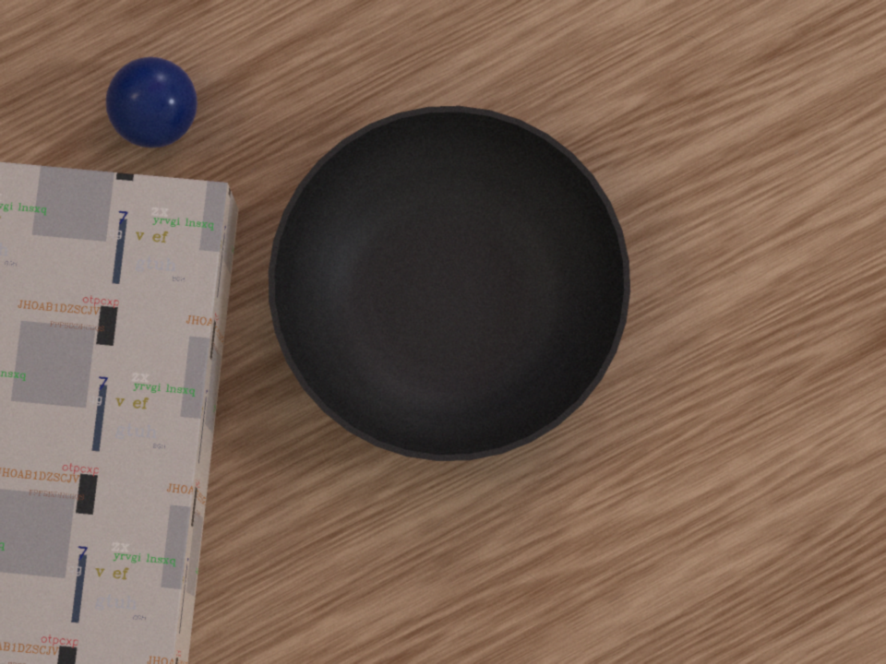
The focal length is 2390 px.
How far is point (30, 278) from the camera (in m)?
1.106
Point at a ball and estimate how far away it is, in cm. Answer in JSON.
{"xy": [151, 102], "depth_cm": 113.5}
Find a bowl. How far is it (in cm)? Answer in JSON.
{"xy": [448, 283], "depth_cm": 115.9}
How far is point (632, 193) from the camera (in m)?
1.170
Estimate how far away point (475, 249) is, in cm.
116.2
